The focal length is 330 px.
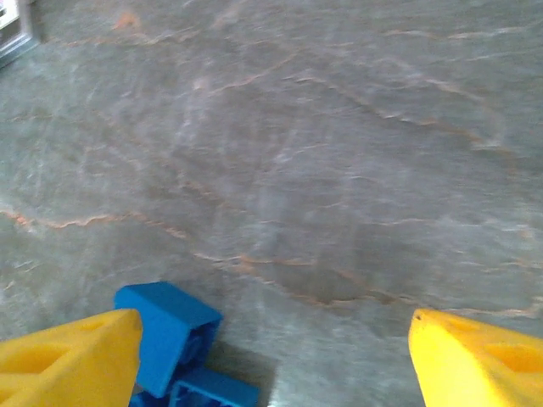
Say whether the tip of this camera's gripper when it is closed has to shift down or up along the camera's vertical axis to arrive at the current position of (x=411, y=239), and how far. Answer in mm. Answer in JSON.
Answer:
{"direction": "up", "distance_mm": 18}

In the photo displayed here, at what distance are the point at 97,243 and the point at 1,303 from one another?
0.081 meters

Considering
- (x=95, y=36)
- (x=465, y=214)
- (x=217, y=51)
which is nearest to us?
(x=465, y=214)

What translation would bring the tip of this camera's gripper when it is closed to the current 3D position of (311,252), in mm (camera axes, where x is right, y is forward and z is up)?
(17, 63, 11)

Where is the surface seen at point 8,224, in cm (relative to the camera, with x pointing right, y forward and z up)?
(-17.7, 21.9, -1.6)

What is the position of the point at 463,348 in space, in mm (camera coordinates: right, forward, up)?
(40, 69, -31)

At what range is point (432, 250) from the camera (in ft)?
0.462

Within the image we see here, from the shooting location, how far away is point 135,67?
0.209 metres

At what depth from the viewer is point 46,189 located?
8.44 inches

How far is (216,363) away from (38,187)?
16.5 cm

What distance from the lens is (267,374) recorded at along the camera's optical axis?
0.500ft

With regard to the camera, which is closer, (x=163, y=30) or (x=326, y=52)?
(x=326, y=52)

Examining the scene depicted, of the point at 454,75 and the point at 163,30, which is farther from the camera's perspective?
the point at 163,30

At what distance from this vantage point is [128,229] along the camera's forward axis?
189 mm

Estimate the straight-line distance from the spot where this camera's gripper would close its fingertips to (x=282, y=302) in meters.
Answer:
0.064

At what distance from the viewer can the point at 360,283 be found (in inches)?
5.80

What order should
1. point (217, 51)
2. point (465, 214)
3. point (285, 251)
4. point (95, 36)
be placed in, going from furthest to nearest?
point (95, 36)
point (217, 51)
point (285, 251)
point (465, 214)

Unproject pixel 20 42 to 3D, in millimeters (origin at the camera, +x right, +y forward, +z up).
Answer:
(-182, 236, 113)

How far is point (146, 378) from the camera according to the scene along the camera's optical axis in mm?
137

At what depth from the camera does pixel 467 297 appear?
5.27 inches

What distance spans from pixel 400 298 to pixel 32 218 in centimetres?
22.6

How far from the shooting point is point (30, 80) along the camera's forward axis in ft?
0.776

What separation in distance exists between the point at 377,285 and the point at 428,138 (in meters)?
0.070

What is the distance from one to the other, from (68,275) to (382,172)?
0.188 metres

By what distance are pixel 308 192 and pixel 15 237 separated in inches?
7.71

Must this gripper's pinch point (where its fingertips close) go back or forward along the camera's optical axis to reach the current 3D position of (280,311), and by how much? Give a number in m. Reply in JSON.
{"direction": "forward", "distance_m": 0.062}

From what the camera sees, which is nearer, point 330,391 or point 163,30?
point 330,391
